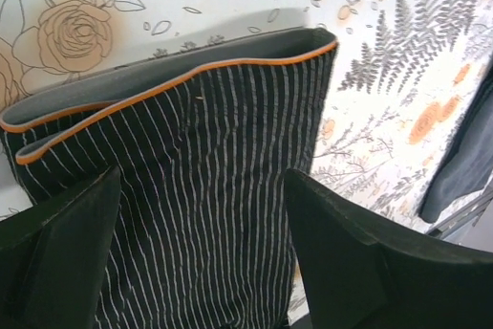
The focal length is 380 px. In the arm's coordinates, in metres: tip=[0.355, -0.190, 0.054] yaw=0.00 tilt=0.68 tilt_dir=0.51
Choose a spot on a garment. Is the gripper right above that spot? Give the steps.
Garment: pixel (203, 127)
Going straight down, the gripper lands at: (176, 153)
Error right in the picture ≈ 0.012 m
Error up in the picture ≈ 0.010 m
Picture right, in the arm's axes = (cos(yaw), sin(yaw)) = (cos(0.00), sin(0.00)) = (1.000, 0.000)
Picture up, in the arm's axes = (-sin(yaw), cos(yaw)) = (0.000, 1.000)
Move = error right × picture right + error up × picture up = 0.012 × (1.000, 0.000) + 0.010 × (0.000, 1.000) = (0.012, 0.010) m
Target = tip + move = (0.355, -0.190) + (0.012, 0.010) = (0.367, -0.180) m
Length of the move = √(0.012² + 0.010²) = 0.016 m
Lined up (within 0.02 m)? 0.016 < 0.02, so yes
